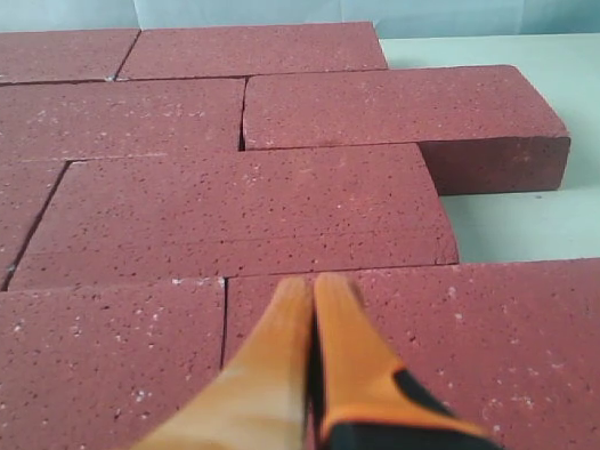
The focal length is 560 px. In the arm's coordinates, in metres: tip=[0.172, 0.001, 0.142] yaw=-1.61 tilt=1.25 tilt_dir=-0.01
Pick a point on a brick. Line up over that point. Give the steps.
Brick: pixel (504, 339)
Going straight down, the gripper lands: below the image
Gap right in the image ≈ 0.081 m
Gap up in the image ≈ 0.077 m
Image right, in the arm's axes = (cos(yaw), sin(yaw)) = (cos(-1.61), sin(-1.61)) = (-0.039, -0.999)
Image up, in the arm's axes = (-sin(yaw), cos(yaw)) = (0.999, -0.039)
Move = gap right × image right + gap up × image up = 0.081 × (-0.039, -0.999) + 0.077 × (0.999, -0.039) = (0.074, -0.084) m
New position = tip + move = (0.172, 0.001) + (0.074, -0.084) = (0.246, -0.083) m
Distance to move = √(0.074² + (-0.084)²) = 0.112 m
Lined up already (within 0.02 m)? 0.112 ≥ 0.02, so no
